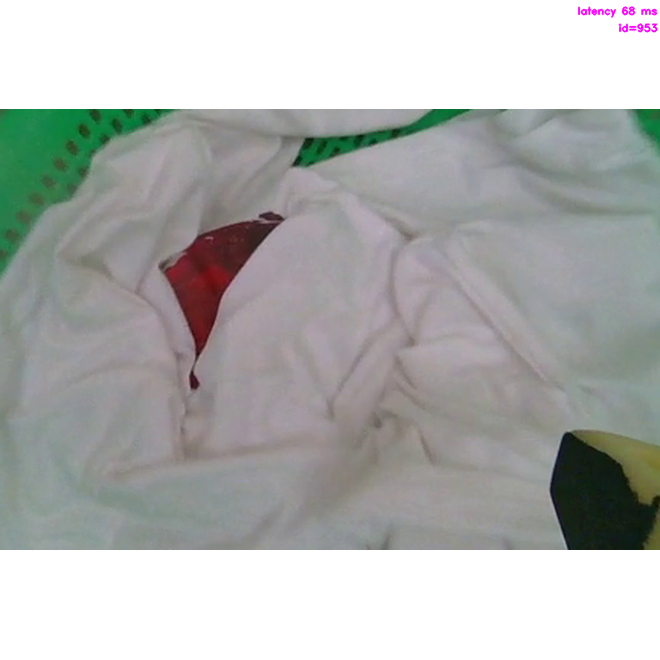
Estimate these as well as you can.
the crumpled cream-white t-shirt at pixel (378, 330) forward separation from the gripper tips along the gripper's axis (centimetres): 12.0
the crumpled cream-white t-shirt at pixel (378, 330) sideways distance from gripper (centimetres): right by 4.6
